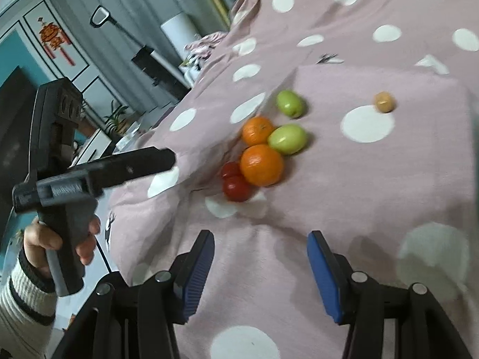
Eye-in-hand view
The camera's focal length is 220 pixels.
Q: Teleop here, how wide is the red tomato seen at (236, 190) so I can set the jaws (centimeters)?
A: About 3 cm
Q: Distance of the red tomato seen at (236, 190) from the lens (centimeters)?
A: About 23 cm
